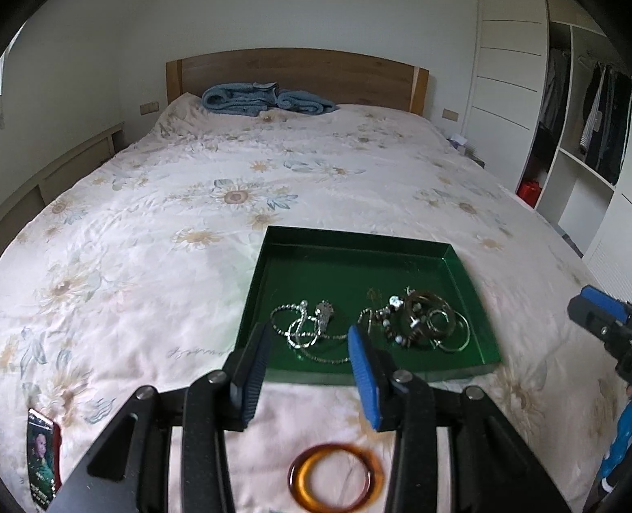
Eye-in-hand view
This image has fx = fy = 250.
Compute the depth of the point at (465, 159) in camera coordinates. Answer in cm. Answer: The point at (465, 159) sits about 100.6 centimeters away.
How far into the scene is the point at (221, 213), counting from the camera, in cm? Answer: It's about 44.3 centimeters away.
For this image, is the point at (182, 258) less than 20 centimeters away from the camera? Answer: No
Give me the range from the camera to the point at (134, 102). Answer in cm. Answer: Roughly 123.2 centimeters.
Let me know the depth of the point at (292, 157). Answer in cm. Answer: 72.0 centimeters.
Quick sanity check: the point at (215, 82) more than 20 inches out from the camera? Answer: Yes
